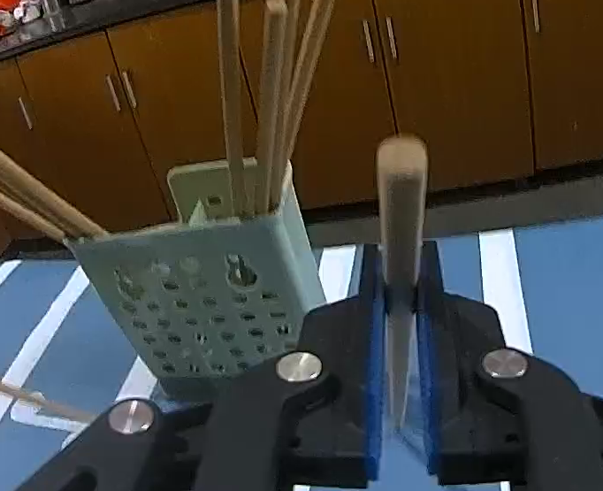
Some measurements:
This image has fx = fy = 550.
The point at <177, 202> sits 342 mm from the camera.
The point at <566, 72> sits 1284 mm from the camera.
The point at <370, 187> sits 1587 mm from the camera.
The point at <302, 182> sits 1608 mm from the camera.
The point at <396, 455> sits 297 mm from the camera.
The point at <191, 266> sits 292 mm from the camera.
